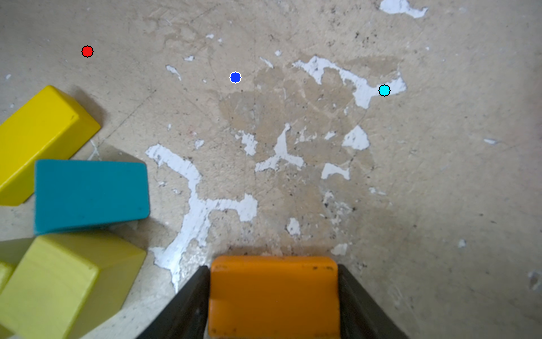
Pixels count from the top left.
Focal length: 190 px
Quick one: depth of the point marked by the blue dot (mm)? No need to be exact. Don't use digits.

One hundred nineteen millimetres.

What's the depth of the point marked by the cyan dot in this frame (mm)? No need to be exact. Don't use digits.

One hundred seventeen millimetres.

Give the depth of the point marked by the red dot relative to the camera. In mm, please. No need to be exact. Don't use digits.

One hundred twenty-three millimetres.

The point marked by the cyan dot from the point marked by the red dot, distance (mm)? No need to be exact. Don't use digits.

One hundred ninety-one millimetres.

